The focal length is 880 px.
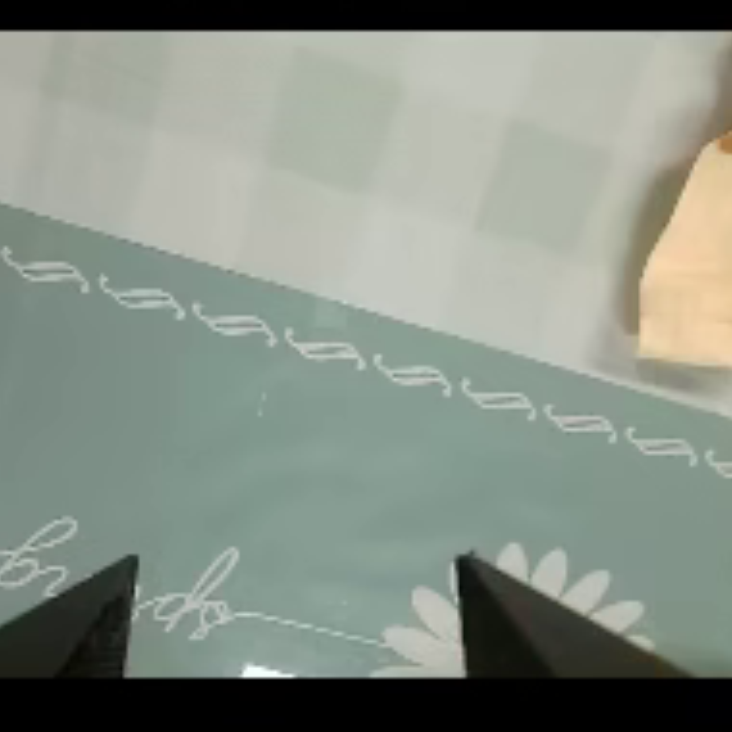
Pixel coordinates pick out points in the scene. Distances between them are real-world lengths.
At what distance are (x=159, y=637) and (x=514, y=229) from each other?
0.721 feet

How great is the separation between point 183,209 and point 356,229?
0.209ft

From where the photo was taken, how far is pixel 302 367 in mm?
340

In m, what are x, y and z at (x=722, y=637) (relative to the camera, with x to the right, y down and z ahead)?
(0.153, 0.118, 0.393)

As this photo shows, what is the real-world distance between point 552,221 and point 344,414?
0.106 metres

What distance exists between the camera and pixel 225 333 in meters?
0.333

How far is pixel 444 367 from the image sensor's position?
34.6 cm

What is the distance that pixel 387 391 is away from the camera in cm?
34.6

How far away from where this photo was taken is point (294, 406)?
34.4 centimetres

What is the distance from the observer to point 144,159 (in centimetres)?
31.3

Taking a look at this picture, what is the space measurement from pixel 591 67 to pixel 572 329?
9.4cm

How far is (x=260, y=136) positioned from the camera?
0.316m

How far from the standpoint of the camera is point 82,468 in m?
0.341

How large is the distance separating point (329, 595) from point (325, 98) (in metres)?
0.197

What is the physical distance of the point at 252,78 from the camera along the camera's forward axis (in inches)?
12.23

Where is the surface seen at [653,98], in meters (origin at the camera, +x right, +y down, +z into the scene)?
(0.101, -0.095, 0.330)

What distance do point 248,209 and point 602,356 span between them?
14.8 cm

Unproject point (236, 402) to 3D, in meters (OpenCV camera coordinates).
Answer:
(-0.050, 0.014, 0.341)
